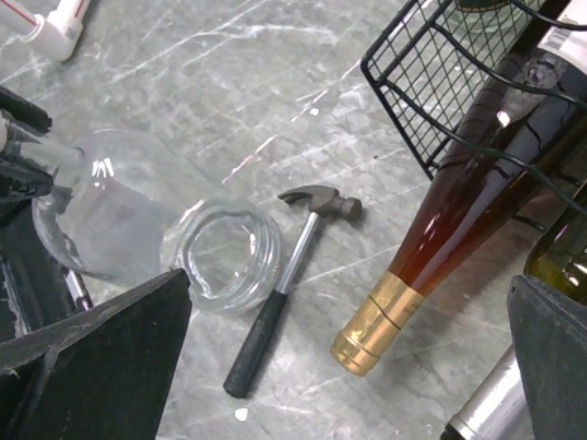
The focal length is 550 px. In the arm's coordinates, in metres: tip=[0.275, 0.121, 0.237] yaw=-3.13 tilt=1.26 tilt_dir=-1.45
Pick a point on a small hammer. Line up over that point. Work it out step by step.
Small hammer: at (328, 205)
Going straight down, the gripper lands at: (478, 370)
Offset right in the image ≈ -0.101 m
Offset up in the image ≈ 0.121 m
Image right, in the arm's axes = (cos(yaw), sin(yaw)) = (cos(-3.13), sin(-3.13)) = (-1.000, -0.012)
Image up, in the arm's axes = (-sin(yaw), cos(yaw)) = (0.012, -1.000)
Move = offset right × image right + offset up × image up = -0.101 × (-1.000, -0.012) + 0.121 × (0.012, -1.000) = (0.102, -0.120) m
Target = tip + move = (0.275, 0.121) + (0.102, -0.120) = (0.377, 0.001) m
Distance to move = √(0.102² + (-0.120)²) = 0.157 m
Lined up before the move (within 0.02 m)? 0.157 ≥ 0.02, so no
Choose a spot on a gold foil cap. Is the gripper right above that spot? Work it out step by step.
Gold foil cap: at (385, 312)
Going straight down, the gripper lands at: (478, 370)
Offset right in the image ≈ -0.046 m
Offset up in the image ≈ 0.030 m
Image right, in the arm's axes = (cos(yaw), sin(yaw)) = (cos(-3.13), sin(-3.13)) = (-1.000, -0.012)
Image up, in the arm's axes = (-sin(yaw), cos(yaw)) = (0.012, -1.000)
Move = offset right × image right + offset up × image up = -0.046 × (-1.000, -0.012) + 0.030 × (0.012, -1.000) = (0.046, -0.029) m
Target = tip + move = (0.275, 0.121) + (0.046, -0.029) = (0.321, 0.092) m
Distance to move = √(0.046² + (-0.029)²) = 0.054 m
Lined up (within 0.02 m)? 0.054 ≥ 0.02, so no
